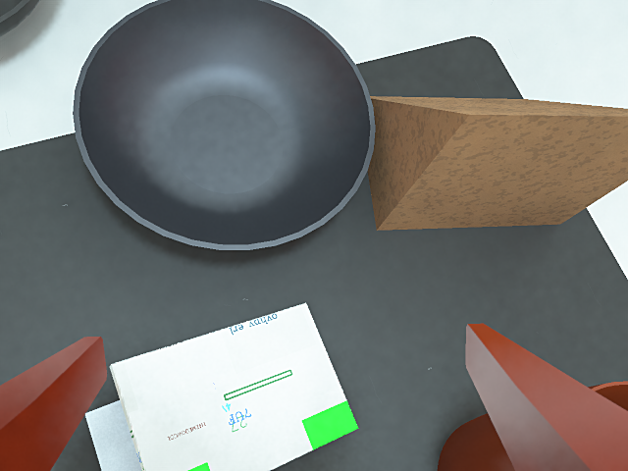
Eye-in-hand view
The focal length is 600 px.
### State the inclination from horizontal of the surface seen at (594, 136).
90°

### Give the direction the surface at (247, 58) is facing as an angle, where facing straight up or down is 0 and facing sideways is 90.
38°

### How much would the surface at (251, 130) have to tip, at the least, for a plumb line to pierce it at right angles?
0°

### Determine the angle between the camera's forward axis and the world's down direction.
24°

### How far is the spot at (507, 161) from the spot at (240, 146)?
16 cm

